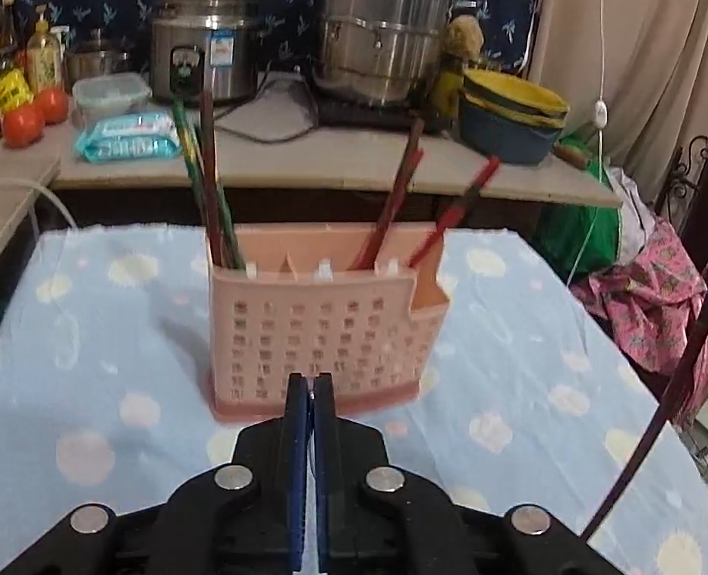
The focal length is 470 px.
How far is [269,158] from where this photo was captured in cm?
72.4

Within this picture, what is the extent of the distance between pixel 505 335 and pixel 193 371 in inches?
13.09

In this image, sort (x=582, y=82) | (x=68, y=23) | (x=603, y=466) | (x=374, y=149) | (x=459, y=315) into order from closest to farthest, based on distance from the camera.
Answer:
(x=603, y=466), (x=459, y=315), (x=374, y=149), (x=68, y=23), (x=582, y=82)

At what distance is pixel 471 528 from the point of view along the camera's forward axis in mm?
75

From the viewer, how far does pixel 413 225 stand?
371mm

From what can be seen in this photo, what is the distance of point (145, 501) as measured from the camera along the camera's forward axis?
28.6 centimetres

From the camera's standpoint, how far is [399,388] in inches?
15.86

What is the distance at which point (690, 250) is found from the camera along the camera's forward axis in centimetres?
113.3

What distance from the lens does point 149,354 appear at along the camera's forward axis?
391mm

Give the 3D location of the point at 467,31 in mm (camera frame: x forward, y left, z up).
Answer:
(922, -268, 572)

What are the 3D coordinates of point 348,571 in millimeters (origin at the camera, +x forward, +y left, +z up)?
(69, 0, -49)

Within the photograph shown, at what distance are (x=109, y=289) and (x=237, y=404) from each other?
210 millimetres

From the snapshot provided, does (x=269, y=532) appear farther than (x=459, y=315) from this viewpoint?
No

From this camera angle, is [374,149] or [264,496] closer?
[264,496]

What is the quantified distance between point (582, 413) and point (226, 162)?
0.602m

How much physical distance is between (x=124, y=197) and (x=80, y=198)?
0.076 metres

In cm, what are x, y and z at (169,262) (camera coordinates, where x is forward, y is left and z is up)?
(50.1, 20.9, 2.8)

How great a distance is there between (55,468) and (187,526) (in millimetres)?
306

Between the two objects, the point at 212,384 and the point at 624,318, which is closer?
the point at 212,384

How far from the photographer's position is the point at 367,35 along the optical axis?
2.557 feet

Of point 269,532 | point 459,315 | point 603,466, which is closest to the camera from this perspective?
point 269,532

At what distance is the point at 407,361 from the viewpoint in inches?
15.13

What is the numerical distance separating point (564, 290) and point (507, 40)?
0.803 meters
